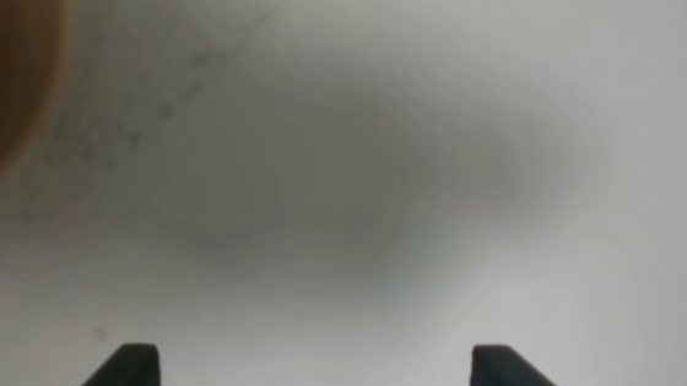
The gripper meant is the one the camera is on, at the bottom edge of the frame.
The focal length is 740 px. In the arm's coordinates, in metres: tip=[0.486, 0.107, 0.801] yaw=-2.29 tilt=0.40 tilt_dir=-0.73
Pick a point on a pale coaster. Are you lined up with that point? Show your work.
Pale coaster: at (43, 63)
Spot straight below the gripper: (312, 306)
Error right in the picture ≈ -0.065 m
Error up in the picture ≈ 0.061 m
Picture right, in the arm's axes = (cos(yaw), sin(yaw)) = (cos(-2.29), sin(-2.29)) = (-0.659, -0.752)
Picture up, in the arm's axes = (-sin(yaw), cos(yaw)) = (0.752, -0.659)
Move = error right × picture right + error up × picture up = -0.065 × (-0.659, -0.752) + 0.061 × (0.752, -0.659) = (0.089, 0.009) m
New position = tip + move = (0.486, 0.107) + (0.089, 0.009) = (0.575, 0.116) m
Length of the move = √(0.089² + 0.009²) = 0.089 m
Lined up (within 0.02 m)? 0.089 ≥ 0.02, so no
